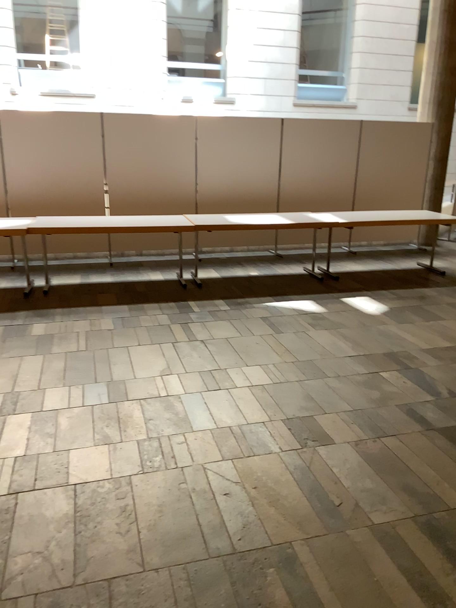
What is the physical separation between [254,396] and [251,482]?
87 cm

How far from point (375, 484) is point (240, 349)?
1.76 m

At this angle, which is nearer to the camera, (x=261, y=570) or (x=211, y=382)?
(x=261, y=570)

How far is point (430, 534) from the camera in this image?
208 cm

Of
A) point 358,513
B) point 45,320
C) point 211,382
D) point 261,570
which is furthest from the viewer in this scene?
point 45,320

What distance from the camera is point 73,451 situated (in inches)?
103

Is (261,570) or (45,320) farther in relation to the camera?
(45,320)

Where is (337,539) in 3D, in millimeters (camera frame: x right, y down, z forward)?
(448, 983, 2051)

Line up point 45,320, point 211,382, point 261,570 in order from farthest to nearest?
point 45,320, point 211,382, point 261,570

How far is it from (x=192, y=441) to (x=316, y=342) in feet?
5.69

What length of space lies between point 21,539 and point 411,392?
96.1 inches

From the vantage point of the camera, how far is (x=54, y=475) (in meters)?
2.43

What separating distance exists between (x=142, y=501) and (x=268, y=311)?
286 cm

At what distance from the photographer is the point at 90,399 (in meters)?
3.16

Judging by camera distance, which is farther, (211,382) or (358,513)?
(211,382)

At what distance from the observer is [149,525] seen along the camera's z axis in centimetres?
212

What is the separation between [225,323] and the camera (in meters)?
4.55

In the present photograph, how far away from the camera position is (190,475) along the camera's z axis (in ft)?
8.03

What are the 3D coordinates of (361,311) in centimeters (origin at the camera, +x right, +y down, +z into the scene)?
(131, 13, 492)

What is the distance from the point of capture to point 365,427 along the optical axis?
2883mm

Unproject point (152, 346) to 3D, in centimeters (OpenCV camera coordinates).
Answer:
(-59, 39, 399)

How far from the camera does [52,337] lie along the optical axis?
4141mm

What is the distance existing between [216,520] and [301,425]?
0.91 m
